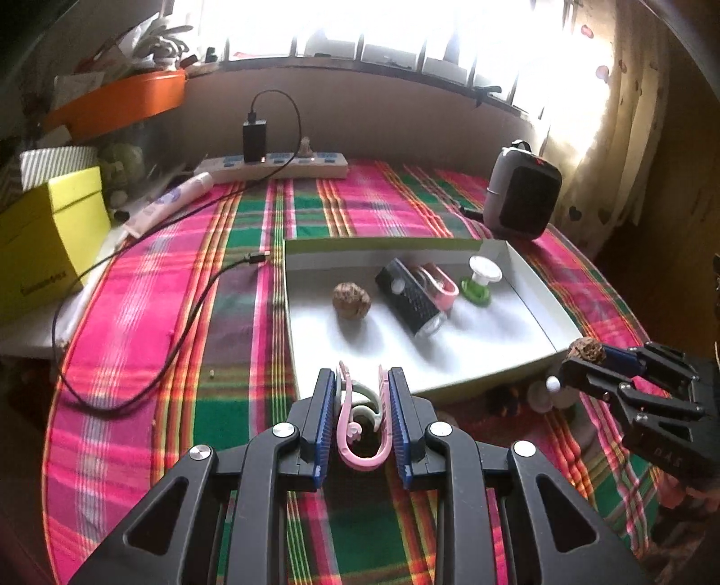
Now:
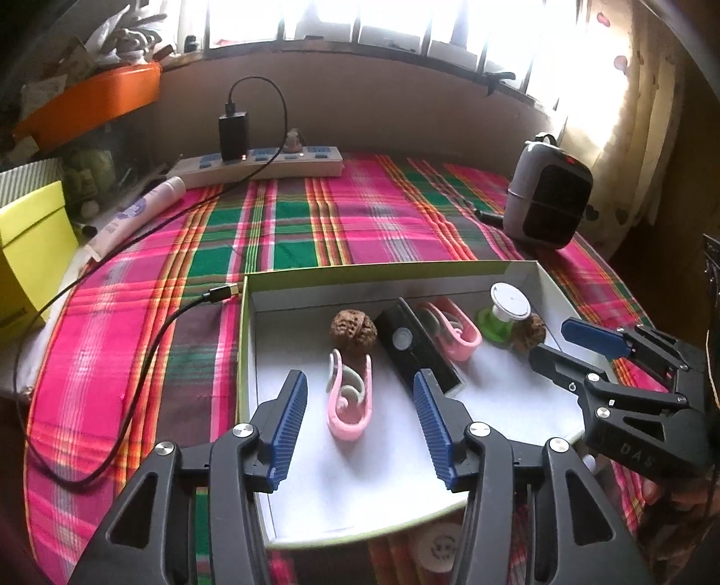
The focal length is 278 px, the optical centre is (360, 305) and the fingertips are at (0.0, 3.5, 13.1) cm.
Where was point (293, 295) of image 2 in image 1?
[317, 258]
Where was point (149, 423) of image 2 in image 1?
[196, 351]
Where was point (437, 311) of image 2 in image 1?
[425, 272]
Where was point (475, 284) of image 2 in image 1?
[457, 257]
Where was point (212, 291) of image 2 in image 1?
[251, 256]
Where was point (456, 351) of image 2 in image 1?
[439, 301]
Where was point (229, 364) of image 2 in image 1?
[266, 306]
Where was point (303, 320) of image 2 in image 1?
[323, 277]
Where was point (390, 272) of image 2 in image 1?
[389, 243]
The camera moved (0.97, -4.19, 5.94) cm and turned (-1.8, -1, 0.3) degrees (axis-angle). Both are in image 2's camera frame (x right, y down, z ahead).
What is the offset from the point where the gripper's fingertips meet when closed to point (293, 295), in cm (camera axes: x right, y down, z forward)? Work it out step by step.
Same point in image 1: (317, 258)
Lens distortion: small
Corrected for the turn = (317, 258) rotated by (1.8, 1, -0.3) degrees = (321, 249)
Parallax in y = 249 - 295 = -46 px
Pixels from centre = 249 - 305 = -56 px
Depth = (focal length × move down - pixels from centre × move ahead) / parallax = (278 × (-4.19) - (-56) × 5.94) / (-46) = (-1164.82 - (-332.64)) / (-46) = -832.18 / (-46) = 18.1 cm
Right of the camera = (x - centre x) × depth / focal length = (293 - 360) × 18.1 / 278 = -4.4 cm
Down from the camera = (y - centre y) × depth / focal length = (295 - 305) × 18.1 / 278 = -0.7 cm
From the fingertips = (right, down, depth) - fingertips = (-4.4, -0.7, 18.1) - (0.0, 3.5, 13.1) = (-4.4, -4.2, 5.0) cm
Would closing now pinch that exact spot? no
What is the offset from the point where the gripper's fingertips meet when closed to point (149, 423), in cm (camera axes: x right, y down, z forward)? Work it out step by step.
Same point in image 1: (196, 351)
Lens distortion: too large to triangulate
Depth by eye ≈ 11.9 cm
Right of the camera ≈ -12.6 cm
Down from the camera ≈ 7.0 cm
From the fingertips = (right, down, depth) - fingertips = (-12.6, 7.0, 11.9) - (0.0, 3.5, 13.1) = (-12.6, 3.5, -1.2) cm
Would closing now pinch that exact spot? no
